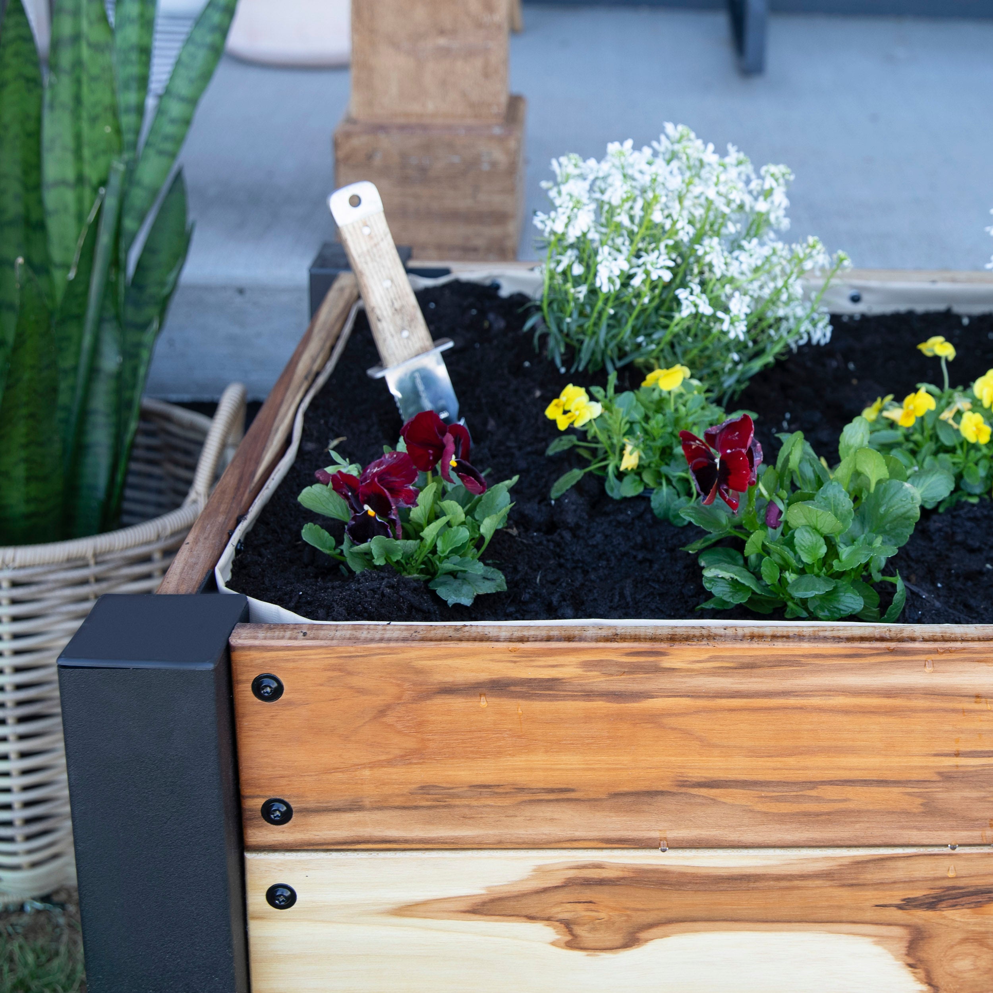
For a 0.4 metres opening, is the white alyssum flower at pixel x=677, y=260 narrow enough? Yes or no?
yes
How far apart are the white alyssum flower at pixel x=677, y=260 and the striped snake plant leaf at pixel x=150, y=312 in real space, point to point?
approximately 0.43 metres
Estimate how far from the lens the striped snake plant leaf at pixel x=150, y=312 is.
approximately 1.26 metres
